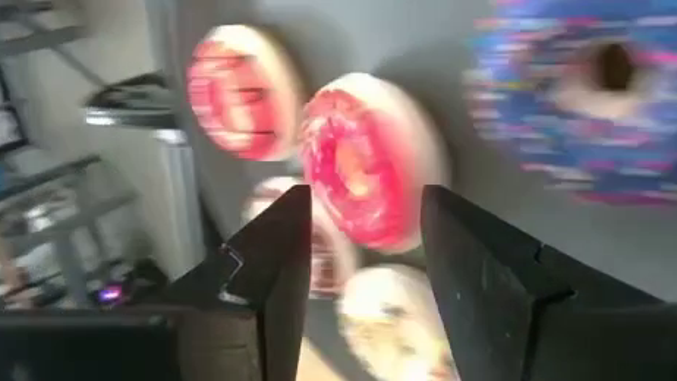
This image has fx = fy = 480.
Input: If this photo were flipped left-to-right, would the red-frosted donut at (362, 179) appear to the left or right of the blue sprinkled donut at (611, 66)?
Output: Right.
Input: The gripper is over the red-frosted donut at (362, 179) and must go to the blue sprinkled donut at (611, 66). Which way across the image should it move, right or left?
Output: Right.
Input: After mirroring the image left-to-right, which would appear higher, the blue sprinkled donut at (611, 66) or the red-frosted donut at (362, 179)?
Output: The blue sprinkled donut.
